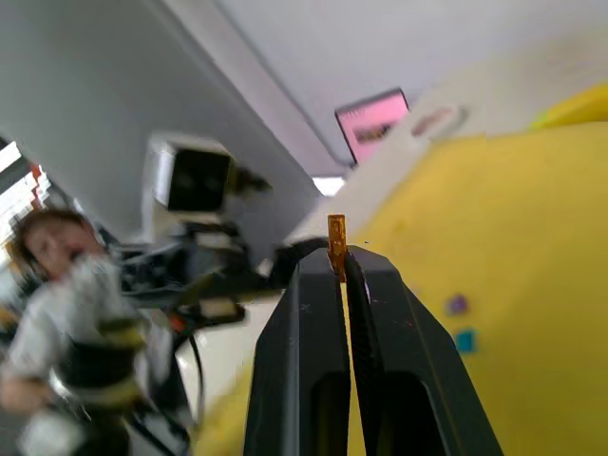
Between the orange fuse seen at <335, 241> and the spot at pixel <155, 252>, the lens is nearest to the orange fuse seen at <335, 241>.
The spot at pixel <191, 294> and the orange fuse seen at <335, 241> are 0.114 m apart.
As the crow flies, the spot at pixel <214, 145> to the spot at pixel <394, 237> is 0.283 m.
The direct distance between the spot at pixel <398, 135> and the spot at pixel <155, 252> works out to 0.617 m.
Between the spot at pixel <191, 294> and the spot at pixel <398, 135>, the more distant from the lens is the spot at pixel <398, 135>.
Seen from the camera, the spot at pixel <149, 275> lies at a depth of 0.201 m.
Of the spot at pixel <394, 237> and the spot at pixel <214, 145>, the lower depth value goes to the spot at pixel <214, 145>.
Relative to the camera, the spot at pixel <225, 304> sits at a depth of 0.203 m.
